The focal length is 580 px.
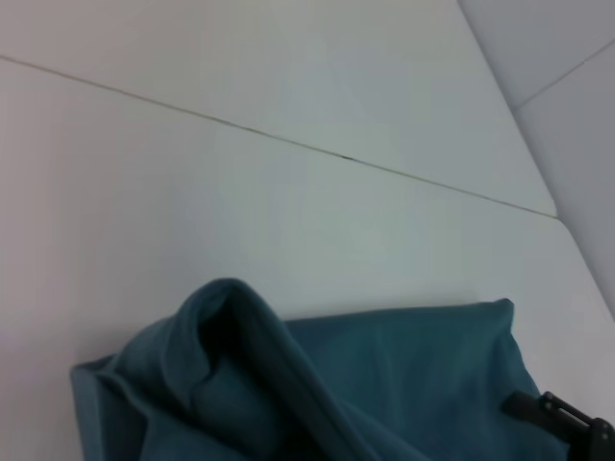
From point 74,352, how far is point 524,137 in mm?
829

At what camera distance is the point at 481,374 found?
1.572 ft

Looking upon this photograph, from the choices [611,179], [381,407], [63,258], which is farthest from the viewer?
[611,179]

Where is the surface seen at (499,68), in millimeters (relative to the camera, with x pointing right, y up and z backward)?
(328, 276, -979)

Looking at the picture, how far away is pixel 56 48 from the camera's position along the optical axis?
36.1cm

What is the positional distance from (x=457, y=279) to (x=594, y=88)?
1.596 ft

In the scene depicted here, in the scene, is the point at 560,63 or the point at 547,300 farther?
the point at 560,63

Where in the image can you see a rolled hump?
(226,331)

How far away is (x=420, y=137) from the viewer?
26.00 inches

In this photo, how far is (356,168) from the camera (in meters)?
0.531

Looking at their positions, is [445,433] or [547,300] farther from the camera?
[547,300]

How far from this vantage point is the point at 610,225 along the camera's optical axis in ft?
2.719

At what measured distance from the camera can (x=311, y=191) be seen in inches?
18.39

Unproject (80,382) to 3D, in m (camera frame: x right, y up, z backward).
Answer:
(-0.100, -0.067, -0.267)

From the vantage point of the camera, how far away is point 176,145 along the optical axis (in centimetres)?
38.9

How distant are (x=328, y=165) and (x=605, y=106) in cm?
55.6

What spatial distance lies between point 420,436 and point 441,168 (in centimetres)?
34.5

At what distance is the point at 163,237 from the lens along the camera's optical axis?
34.5 cm
